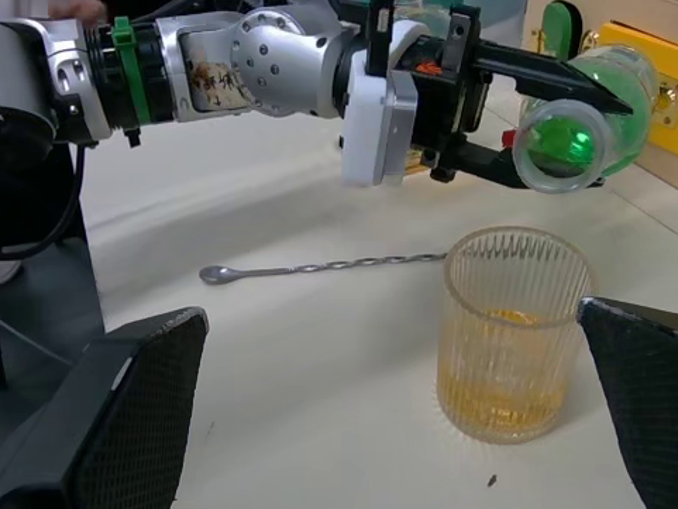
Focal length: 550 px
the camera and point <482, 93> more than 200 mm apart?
yes
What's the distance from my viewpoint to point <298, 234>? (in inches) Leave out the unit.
16.9
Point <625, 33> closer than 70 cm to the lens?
yes
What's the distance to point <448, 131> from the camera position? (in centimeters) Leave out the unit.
29.5
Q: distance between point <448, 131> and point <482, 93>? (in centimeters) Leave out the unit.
3.9
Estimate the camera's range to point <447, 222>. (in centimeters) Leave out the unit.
42.8
